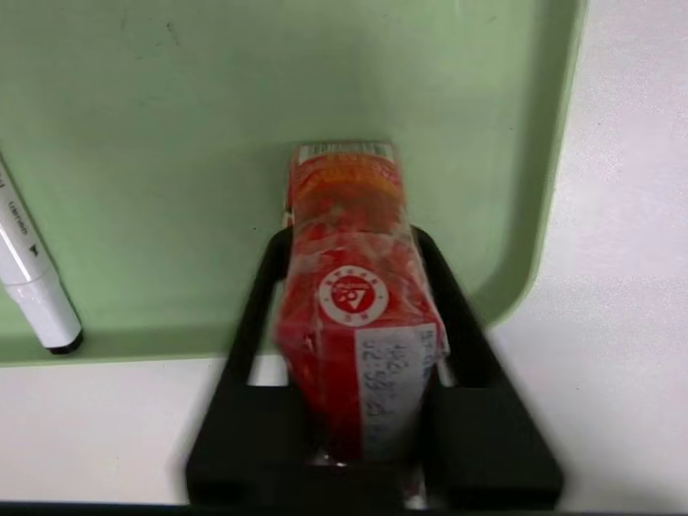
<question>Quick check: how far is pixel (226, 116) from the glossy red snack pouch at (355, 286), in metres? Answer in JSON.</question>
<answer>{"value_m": 0.088}</answer>
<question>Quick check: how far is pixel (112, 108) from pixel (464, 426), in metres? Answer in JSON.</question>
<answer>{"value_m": 0.133}</answer>
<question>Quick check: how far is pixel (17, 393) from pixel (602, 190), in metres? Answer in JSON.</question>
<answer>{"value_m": 0.260}</answer>
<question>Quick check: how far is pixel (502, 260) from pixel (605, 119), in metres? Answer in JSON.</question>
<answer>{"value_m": 0.054}</answer>
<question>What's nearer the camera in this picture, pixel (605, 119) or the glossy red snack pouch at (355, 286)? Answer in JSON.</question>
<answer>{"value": "glossy red snack pouch at (355, 286)"}</answer>
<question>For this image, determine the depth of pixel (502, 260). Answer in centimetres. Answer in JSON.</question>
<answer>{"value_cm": 17.0}</answer>
